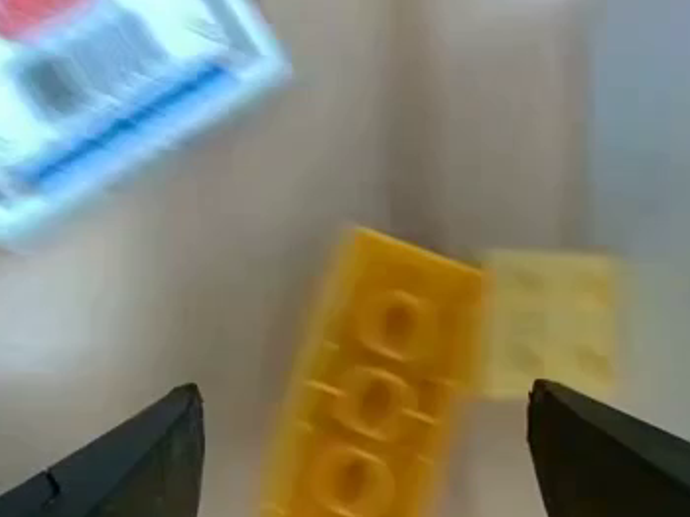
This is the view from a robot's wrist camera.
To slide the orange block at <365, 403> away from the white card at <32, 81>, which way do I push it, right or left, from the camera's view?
right
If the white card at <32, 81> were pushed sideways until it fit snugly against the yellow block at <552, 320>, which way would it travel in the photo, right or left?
right
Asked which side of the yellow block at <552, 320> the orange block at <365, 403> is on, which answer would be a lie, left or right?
right
